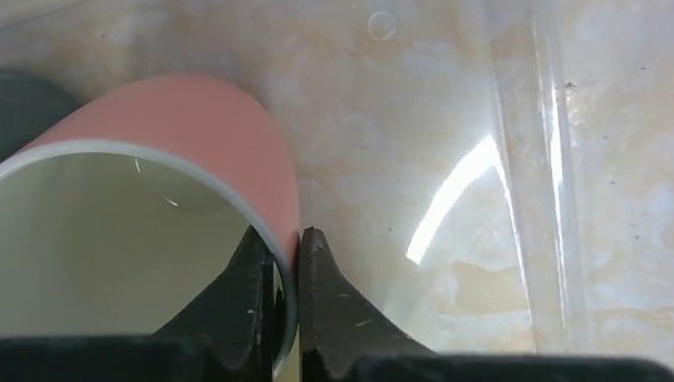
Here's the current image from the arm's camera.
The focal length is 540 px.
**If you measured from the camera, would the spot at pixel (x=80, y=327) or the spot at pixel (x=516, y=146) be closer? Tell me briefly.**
I'd say the spot at pixel (x=80, y=327).

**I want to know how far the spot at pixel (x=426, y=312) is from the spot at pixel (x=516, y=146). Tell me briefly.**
About 8.9 centimeters apart.

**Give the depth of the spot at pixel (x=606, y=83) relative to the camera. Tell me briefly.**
Close to 21.6 centimeters.

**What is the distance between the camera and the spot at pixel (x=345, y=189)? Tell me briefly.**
Looks like 23.8 centimeters.

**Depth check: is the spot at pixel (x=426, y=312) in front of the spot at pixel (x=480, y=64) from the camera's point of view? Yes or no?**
No.

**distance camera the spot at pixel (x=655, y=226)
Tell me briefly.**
I'd say 24.1 centimeters.

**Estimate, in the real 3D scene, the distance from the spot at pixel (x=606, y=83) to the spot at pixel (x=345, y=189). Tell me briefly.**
Somewhere around 11.0 centimeters.

